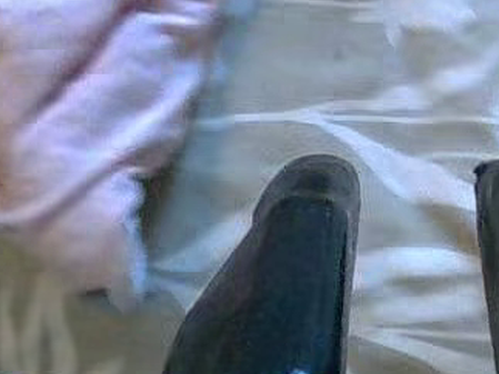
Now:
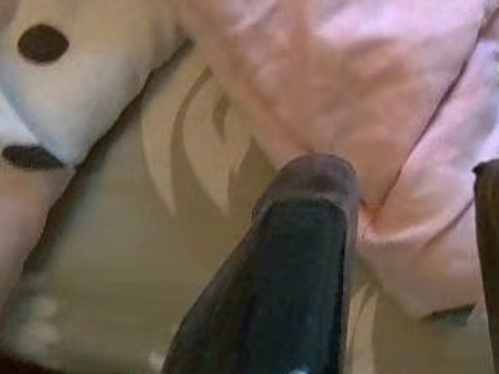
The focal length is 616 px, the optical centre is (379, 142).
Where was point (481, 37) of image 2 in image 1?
[137, 9]
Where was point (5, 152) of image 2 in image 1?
out of view
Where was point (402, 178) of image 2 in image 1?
[5, 157]
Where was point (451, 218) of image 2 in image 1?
[61, 199]
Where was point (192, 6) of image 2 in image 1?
out of view
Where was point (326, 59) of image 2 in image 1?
out of view
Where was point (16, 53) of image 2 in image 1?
out of view
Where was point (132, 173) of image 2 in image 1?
out of view
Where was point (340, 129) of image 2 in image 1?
out of view
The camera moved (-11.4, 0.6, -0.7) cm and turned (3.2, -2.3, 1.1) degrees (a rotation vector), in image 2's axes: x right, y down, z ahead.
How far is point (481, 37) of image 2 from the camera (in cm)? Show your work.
Same point in image 1: (137, 9)
Lens distortion: small
Corrected for the turn = (137, 9) rotated by (-3.2, 2.3, -1.1) degrees = (165, 51)
Parallax in x = 165 - 481 = -316 px
Pixels from centre = 165 - 379 = -214 px
Depth = (focal length × move right - pixels from centre × move ahead) / parallax = (616 × (-11.4) - (-214) × (-0.7)) / (-316) = (-7022.4 - 149.8) / (-316) = -7172.2 / (-316) = 22.7 cm
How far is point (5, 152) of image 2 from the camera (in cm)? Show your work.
Same point in image 1: out of view, so can't triangulate
Estimated depth ≈ 22.9 cm
